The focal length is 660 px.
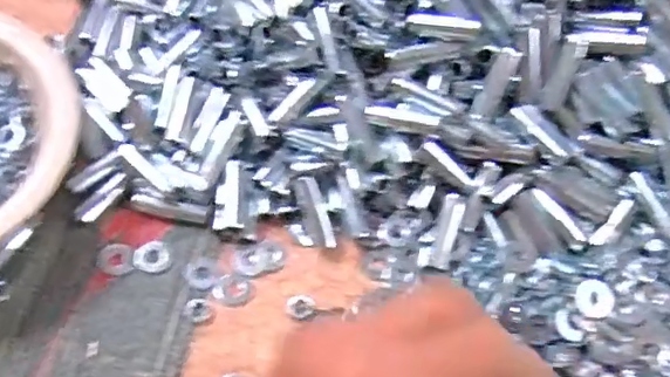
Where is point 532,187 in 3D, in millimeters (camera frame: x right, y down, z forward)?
(112, 0, 377)

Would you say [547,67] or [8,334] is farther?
[547,67]

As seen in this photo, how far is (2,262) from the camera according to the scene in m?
0.34

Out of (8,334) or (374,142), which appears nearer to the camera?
(8,334)

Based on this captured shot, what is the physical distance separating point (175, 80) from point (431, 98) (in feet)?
0.49

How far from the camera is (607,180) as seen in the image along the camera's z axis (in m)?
0.37

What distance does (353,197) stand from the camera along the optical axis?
0.37 meters

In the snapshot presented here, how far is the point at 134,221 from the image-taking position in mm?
369

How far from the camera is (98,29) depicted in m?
0.43

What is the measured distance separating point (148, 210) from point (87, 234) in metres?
0.04

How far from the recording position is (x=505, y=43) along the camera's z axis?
38.0 centimetres

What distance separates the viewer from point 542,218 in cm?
37.1

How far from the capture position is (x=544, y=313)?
1.132 ft

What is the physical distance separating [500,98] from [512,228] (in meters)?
0.07

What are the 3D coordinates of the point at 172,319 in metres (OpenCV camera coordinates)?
(-0.084, 0.068, 0.344)

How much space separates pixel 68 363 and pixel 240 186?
12.5cm

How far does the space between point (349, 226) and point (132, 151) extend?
0.430ft

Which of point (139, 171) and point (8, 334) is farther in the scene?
point (139, 171)

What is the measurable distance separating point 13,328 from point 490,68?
0.945ft

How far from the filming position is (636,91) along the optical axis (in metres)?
0.36

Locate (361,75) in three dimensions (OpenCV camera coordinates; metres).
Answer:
(0.015, -0.065, 0.379)
